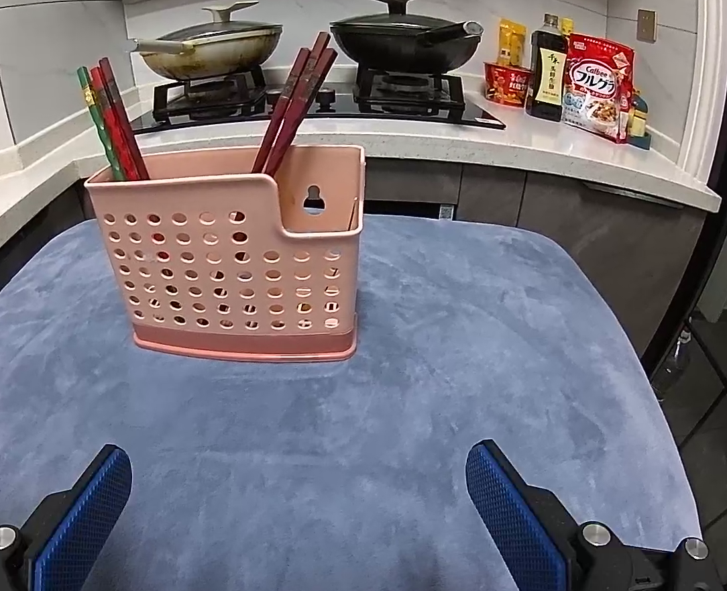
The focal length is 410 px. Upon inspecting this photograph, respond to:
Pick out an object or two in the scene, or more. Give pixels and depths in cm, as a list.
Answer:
- blue mat [364,419]: 26.8 cm
- pink perforated utensil holder [241,265]: 25.7 cm

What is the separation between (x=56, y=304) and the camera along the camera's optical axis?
1.115ft

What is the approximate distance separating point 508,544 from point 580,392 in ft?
0.82

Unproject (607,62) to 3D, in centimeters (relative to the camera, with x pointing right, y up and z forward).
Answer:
(60.2, 56.0, 74.9)

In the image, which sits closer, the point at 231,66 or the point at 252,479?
the point at 252,479

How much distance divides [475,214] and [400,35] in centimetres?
36.2

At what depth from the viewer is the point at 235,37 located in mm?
676

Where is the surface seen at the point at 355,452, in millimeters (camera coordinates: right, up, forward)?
(-3, -97, 247)

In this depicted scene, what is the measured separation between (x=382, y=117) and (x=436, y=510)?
0.65 m

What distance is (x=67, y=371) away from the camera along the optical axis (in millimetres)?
273

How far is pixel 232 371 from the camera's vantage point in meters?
0.29

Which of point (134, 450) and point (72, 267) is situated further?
point (72, 267)

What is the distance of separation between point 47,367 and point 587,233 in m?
0.86

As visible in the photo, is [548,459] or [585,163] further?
[585,163]

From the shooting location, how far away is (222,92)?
80.6 cm

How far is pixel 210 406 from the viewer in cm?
26.5

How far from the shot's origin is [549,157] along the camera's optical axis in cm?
63.1

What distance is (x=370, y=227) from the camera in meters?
0.48
